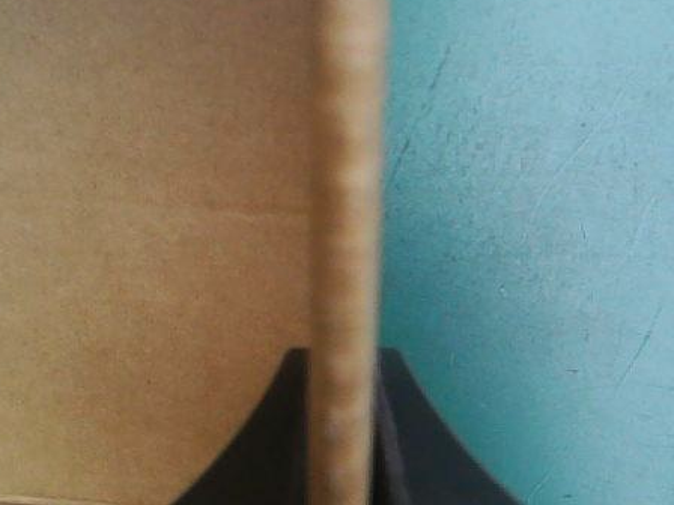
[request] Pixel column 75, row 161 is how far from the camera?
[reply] 16 centimetres.
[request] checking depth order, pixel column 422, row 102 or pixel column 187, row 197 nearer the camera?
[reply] That's pixel column 187, row 197.
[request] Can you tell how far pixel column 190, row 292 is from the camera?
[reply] It's about 17 centimetres away.
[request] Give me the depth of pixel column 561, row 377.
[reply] Roughly 36 centimetres from the viewpoint.
